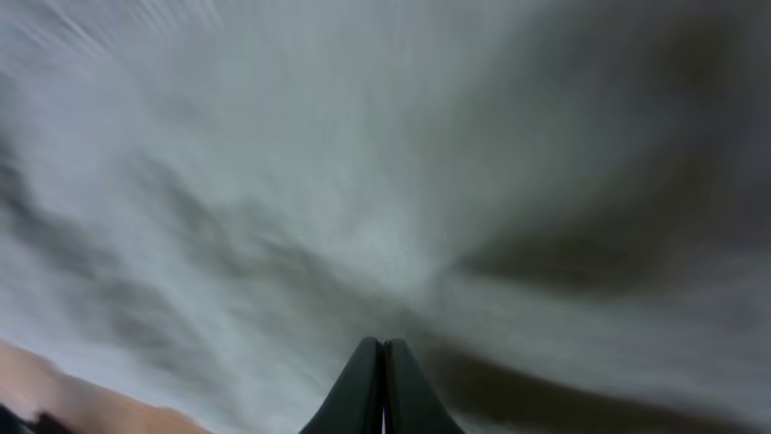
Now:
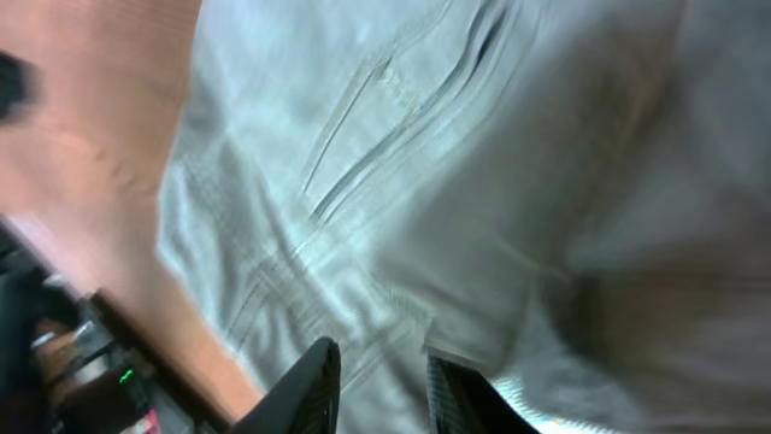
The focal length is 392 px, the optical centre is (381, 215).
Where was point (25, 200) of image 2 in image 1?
out of view
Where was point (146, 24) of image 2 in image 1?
out of view
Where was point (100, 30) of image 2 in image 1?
out of view
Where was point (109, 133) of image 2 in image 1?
out of view
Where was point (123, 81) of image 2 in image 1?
out of view
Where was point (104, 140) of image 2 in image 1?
out of view
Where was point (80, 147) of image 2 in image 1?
out of view
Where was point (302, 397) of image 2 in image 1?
on the gripper
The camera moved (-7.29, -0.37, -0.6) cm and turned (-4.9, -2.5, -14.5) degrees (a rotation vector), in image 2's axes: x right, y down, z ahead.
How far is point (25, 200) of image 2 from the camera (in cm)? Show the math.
In image 1: out of view, so can't triangulate
Estimated depth ≈ 58.5 cm
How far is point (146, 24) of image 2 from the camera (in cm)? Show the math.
In image 1: out of view, so can't triangulate
Estimated depth ≈ 28.3 cm
